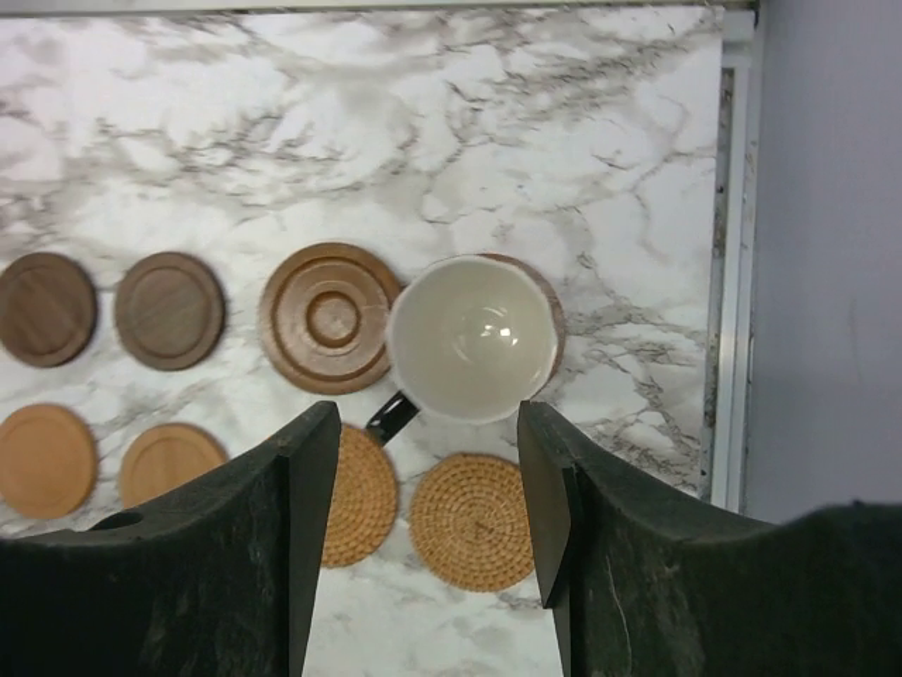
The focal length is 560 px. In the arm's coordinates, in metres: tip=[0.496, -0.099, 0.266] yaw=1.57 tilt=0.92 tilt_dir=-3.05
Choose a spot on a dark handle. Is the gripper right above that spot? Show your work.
Dark handle: at (399, 409)
Where the gripper would land: (472, 382)
Offset right in the image: about -0.037 m
Offset up in the image: about -0.013 m
Image right, in the arm's axes = (cos(yaw), sin(yaw)) = (cos(1.57), sin(1.57)) = (0.001, 1.000)
Image up, in the arm's axes = (-sin(yaw), cos(yaw)) = (-1.000, 0.001)
Move = offset right * image right + offset up * image up = -0.037 * (0.001, 1.000) + (-0.013) * (-1.000, 0.001) = (0.013, -0.037) m
Target = tip + move = (0.496, -0.099) + (0.013, -0.037) = (0.509, -0.136) m
Distance to move = sqrt(0.013^2 + (-0.037)^2) = 0.039 m
Lined up (within 0.02 m)? 0.039 >= 0.02, so no
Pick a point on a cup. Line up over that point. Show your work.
Cup: at (448, 363)
Where the gripper would land: (472, 382)
Offset right in the image: about -0.013 m
Offset up in the image: about 0.011 m
Image right, in the arm's axes = (cos(yaw), sin(yaw)) = (cos(1.57), sin(1.57)) = (0.001, 1.000)
Image up, in the arm's axes = (-sin(yaw), cos(yaw)) = (-1.000, 0.001)
Move = offset right * image right + offset up * image up = -0.013 * (0.001, 1.000) + 0.011 * (-1.000, 0.001) = (-0.011, -0.013) m
Target = tip + move = (0.496, -0.099) + (-0.011, -0.013) = (0.485, -0.112) m
Distance to move = sqrt((-0.011)^2 + (-0.013)^2) = 0.017 m
Lined up to begin with (within 0.02 m)? 0.017 < 0.02, so yes
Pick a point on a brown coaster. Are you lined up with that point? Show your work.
Brown coaster: at (468, 511)
Where the gripper would land: (472, 382)
Offset right in the image: about -0.010 m
Offset up in the image: about -0.095 m
Image right, in the arm's axes = (cos(yaw), sin(yaw)) = (cos(1.57), sin(1.57)) = (0.001, 1.000)
Image up, in the arm's axes = (-sin(yaw), cos(yaw)) = (-1.000, 0.001)
Move = offset right * image right + offset up * image up = -0.010 * (0.001, 1.000) + (-0.095) * (-1.000, 0.001) = (0.095, -0.010) m
Target = tip + move = (0.496, -0.099) + (0.095, -0.010) = (0.591, -0.109) m
Distance to move = sqrt(0.095^2 + (-0.010)^2) = 0.096 m
Lined up (within 0.02 m)? 0.096 >= 0.02, so no
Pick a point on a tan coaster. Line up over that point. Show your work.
Tan coaster: at (364, 494)
Where the gripper would land: (472, 382)
Offset right in the image: about -0.086 m
Offset up in the image: about -0.085 m
Image right, in the arm's axes = (cos(yaw), sin(yaw)) = (cos(1.57), sin(1.57)) = (0.001, 1.000)
Image up, in the arm's axes = (-sin(yaw), cos(yaw)) = (-1.000, 0.001)
Move = offset right * image right + offset up * image up = -0.086 * (0.001, 1.000) + (-0.085) * (-1.000, 0.001) = (0.085, -0.086) m
Target = tip + move = (0.496, -0.099) + (0.085, -0.086) = (0.581, -0.185) m
Distance to move = sqrt(0.085^2 + (-0.086)^2) = 0.121 m
Lined up to begin with (within 0.02 m)? 0.121 >= 0.02, so no
